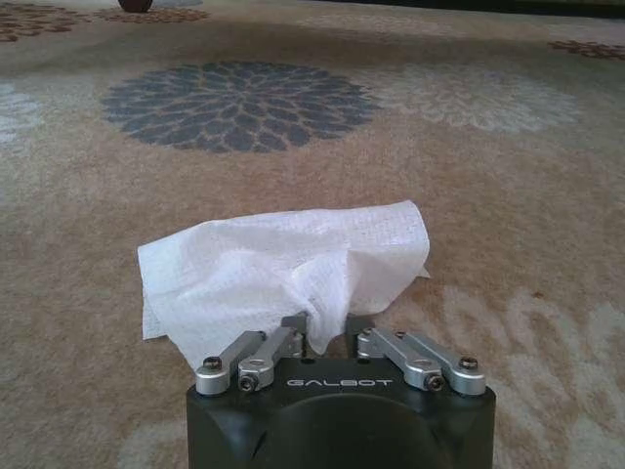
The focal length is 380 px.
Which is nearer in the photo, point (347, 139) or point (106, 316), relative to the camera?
point (106, 316)

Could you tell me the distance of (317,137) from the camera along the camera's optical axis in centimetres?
43.7

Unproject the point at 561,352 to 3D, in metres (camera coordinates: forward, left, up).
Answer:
(0.215, -0.144, -0.065)

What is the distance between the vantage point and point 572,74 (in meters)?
0.705

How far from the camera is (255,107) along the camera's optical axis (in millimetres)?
506

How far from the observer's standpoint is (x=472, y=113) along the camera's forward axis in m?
0.516

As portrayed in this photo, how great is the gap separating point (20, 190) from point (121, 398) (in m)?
0.244

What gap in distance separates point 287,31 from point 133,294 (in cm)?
87.7

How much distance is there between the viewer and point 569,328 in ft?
0.752

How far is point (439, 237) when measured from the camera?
0.969 ft

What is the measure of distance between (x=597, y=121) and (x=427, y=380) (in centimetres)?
56.0

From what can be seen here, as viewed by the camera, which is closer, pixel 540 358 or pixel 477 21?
pixel 540 358

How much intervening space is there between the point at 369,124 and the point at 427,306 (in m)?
0.297

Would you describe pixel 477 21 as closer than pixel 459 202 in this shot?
No

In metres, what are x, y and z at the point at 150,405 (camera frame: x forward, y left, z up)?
(0.181, 0.075, -0.080)

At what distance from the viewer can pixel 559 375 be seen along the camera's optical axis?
203mm

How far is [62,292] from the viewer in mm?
236

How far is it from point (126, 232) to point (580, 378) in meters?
0.305

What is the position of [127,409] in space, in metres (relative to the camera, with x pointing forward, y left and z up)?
(0.179, 0.085, -0.081)

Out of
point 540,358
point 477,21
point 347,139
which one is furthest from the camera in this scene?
point 477,21

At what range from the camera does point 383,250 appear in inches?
9.20

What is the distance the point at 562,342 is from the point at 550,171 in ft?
0.771

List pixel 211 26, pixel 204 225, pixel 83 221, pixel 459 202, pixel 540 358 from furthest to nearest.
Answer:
pixel 211 26 > pixel 459 202 > pixel 83 221 > pixel 204 225 > pixel 540 358
